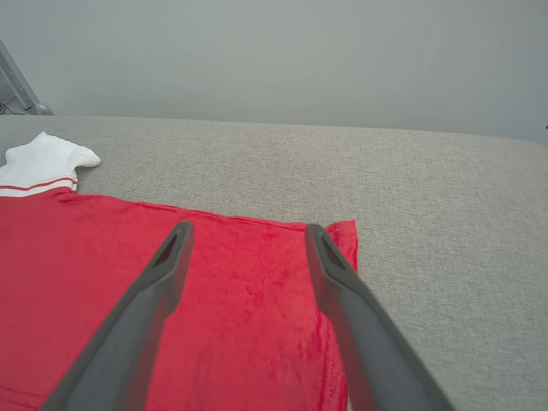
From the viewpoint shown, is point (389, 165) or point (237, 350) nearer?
point (237, 350)

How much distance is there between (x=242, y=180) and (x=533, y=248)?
25.4cm

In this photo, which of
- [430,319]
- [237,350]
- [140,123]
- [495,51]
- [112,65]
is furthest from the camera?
[112,65]

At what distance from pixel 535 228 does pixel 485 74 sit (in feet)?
1.089

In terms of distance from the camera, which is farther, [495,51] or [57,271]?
[495,51]

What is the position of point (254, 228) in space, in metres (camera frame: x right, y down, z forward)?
(-0.017, 0.020, 0.244)

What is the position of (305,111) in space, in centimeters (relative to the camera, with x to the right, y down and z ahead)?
(6.1, -18.9, 57.7)

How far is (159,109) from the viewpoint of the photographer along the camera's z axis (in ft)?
2.097

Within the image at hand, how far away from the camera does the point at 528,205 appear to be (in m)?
0.280

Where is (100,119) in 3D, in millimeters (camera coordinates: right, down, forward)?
(-269, -134, 401)

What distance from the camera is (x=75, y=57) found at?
57.1cm

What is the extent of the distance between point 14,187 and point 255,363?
0.311 m

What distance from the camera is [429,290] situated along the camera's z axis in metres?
0.215

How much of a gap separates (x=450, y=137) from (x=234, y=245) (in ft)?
1.006

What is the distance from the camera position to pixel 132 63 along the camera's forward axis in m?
0.560

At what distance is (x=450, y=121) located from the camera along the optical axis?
54.4 cm

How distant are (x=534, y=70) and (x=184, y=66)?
1.940ft

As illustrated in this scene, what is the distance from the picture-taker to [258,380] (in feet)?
0.556

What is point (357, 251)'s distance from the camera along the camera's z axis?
0.770 feet

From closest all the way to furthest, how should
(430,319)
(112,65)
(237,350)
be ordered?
(237,350) → (430,319) → (112,65)

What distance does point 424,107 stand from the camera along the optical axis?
53.2 centimetres

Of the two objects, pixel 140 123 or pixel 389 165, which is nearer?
pixel 389 165

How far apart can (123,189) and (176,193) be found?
6.0cm
